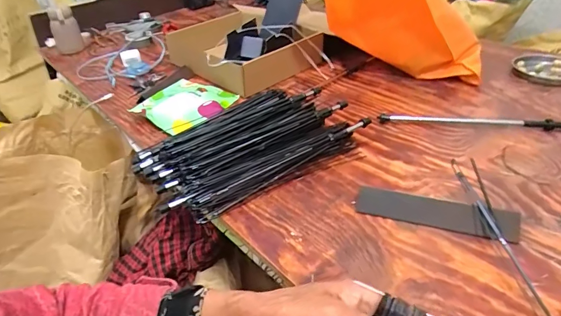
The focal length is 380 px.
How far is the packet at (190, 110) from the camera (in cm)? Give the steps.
Edge pixels: (129, 111), (239, 96)
Physical size ≈ 23.9 cm
Size in pixels = √((239 - 129)² + (111 - 96)²) = 111 px
Depth = focal length × physical size / size in pixels = 380 × 23.9 / 111 = 81.8 cm
